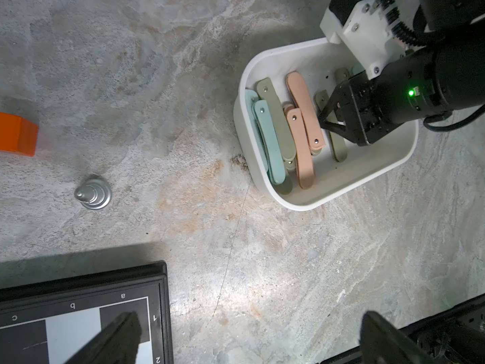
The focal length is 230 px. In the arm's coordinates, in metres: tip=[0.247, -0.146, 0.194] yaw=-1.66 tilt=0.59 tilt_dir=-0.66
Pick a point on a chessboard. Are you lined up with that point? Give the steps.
Chessboard: pixel (32, 338)
Spot straight below the gripper: (194, 242)
Gap right in the picture: about -0.135 m
Gap up in the picture: about -0.058 m
Picture right, in the arm's axes = (cos(yaw), sin(yaw)) = (cos(-1.66), sin(-1.66)) = (-0.089, -0.996)
Picture up, in the arm's axes = (-sin(yaw), cos(yaw)) = (0.996, -0.089)
Move = gap right * picture right + gap up * picture up = -0.135 * (-0.089, -0.996) + (-0.058) * (0.996, -0.089) = (-0.046, 0.140) m
New position = tip + move = (0.247, -0.146) + (-0.046, 0.140) = (0.201, -0.006) m
Distance to move = sqrt((-0.046)^2 + 0.140^2) = 0.147 m
Lined up (within 0.02 m)? 0.147 >= 0.02, so no
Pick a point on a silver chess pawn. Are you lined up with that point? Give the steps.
Silver chess pawn: pixel (92, 194)
Spot straight below the gripper: (194, 242)
Gap right in the picture: about -0.092 m
Gap up in the picture: about 0.052 m
Picture right, in the arm's axes = (cos(yaw), sin(yaw)) = (cos(-1.66), sin(-1.66)) = (-0.089, -0.996)
Picture up, in the arm's axes = (-sin(yaw), cos(yaw)) = (0.996, -0.089)
Move = gap right * picture right + gap up * picture up = -0.092 * (-0.089, -0.996) + 0.052 * (0.996, -0.089) = (0.060, 0.087) m
New position = tip + move = (0.247, -0.146) + (0.060, 0.087) = (0.307, -0.059) m
Distance to move = sqrt(0.060^2 + 0.087^2) = 0.106 m
Lined up (within 0.02 m)? 0.106 >= 0.02, so no
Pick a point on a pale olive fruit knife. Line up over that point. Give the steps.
Pale olive fruit knife: pixel (339, 150)
Spot straight below the gripper: (194, 242)
Gap right in the picture: about 0.209 m
Gap up in the picture: about 0.112 m
Picture right, in the arm's axes = (cos(yaw), sin(yaw)) = (cos(-1.66), sin(-1.66)) = (-0.089, -0.996)
Picture up, in the arm's axes = (-sin(yaw), cos(yaw)) = (0.996, -0.089)
Move = gap right * picture right + gap up * picture up = 0.209 * (-0.089, -0.996) + 0.112 * (0.996, -0.089) = (0.093, -0.218) m
New position = tip + move = (0.247, -0.146) + (0.093, -0.218) = (0.340, -0.364) m
Distance to move = sqrt(0.093^2 + (-0.218)^2) = 0.237 m
Lined up before the move (within 0.02 m)? 0.237 >= 0.02, so no
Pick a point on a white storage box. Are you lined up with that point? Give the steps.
White storage box: pixel (330, 194)
Spot straight below the gripper: (194, 242)
Gap right in the picture: about 0.146 m
Gap up in the picture: about 0.051 m
Picture right, in the arm's axes = (cos(yaw), sin(yaw)) = (cos(-1.66), sin(-1.66)) = (-0.089, -0.996)
Picture up, in the arm's axes = (-sin(yaw), cos(yaw)) = (0.996, -0.089)
Move = gap right * picture right + gap up * picture up = 0.146 * (-0.089, -0.996) + 0.051 * (0.996, -0.089) = (0.038, -0.150) m
New position = tip + move = (0.247, -0.146) + (0.038, -0.150) = (0.285, -0.296) m
Distance to move = sqrt(0.038^2 + (-0.150)^2) = 0.155 m
Lined up (within 0.02 m)? 0.155 >= 0.02, so no
